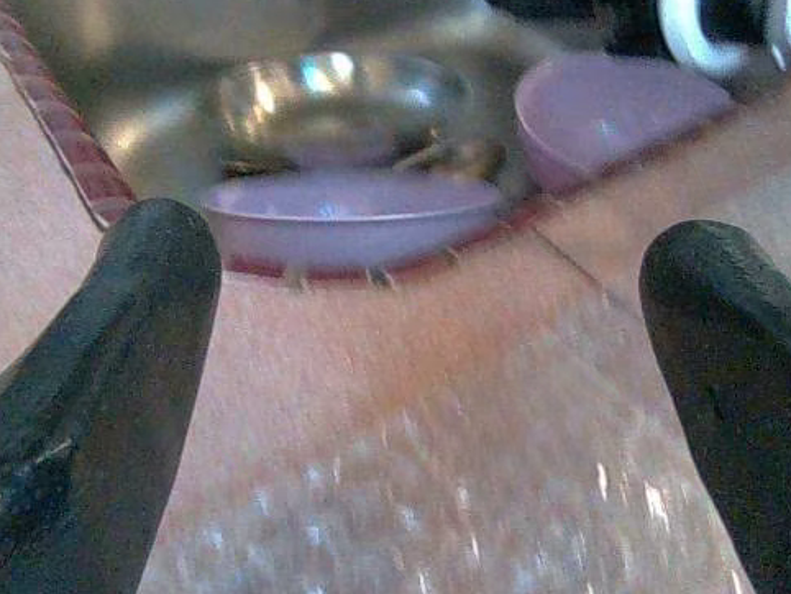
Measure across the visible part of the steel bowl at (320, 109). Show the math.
Physical size ≈ 18.3 cm
Endpoints: (218, 115), (461, 103)
Size in the image = √((461 − 218)² + (115 − 103)²) = 243 px
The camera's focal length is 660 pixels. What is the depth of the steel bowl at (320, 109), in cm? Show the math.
Distance = focal length × physical size ÷ size in the image = 660 × 18.3 ÷ 243 = 49.7 cm
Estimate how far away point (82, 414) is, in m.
0.06
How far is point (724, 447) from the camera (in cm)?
8.3
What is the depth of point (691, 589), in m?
0.12
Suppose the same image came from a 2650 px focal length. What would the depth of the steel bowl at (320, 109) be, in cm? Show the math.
Distance = focal length × physical size ÷ size in the image = 2650 × 18.3 ÷ 243 = 199.6 cm
